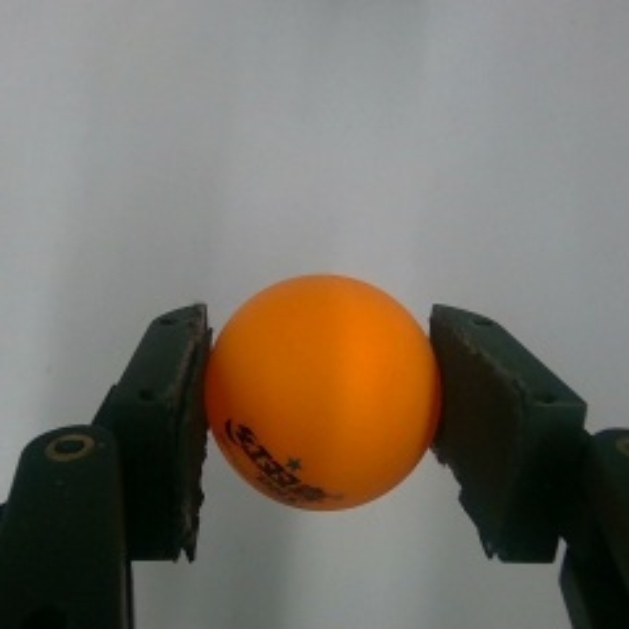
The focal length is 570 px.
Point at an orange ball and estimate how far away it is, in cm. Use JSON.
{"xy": [321, 378], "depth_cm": 7.5}
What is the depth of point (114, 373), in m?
0.231
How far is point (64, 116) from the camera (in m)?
0.258
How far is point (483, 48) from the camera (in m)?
0.234
